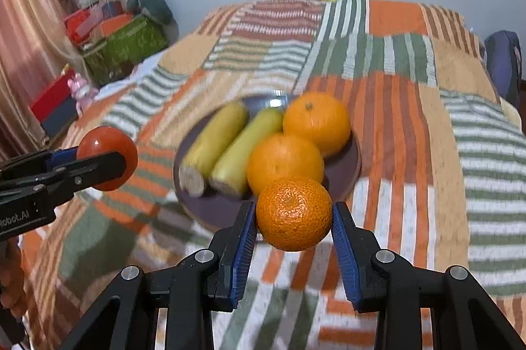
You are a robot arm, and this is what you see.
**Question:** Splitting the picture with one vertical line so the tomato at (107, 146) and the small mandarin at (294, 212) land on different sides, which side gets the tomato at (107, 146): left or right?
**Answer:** left

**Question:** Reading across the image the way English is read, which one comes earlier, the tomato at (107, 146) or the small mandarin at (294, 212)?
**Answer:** the tomato

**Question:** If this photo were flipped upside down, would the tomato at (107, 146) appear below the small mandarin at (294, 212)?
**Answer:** yes

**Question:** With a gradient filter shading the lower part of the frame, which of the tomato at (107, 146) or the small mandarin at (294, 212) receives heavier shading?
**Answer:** the small mandarin

